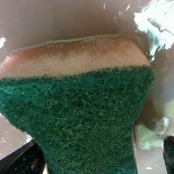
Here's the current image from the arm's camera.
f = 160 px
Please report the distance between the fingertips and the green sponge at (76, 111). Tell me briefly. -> 45 millimeters.
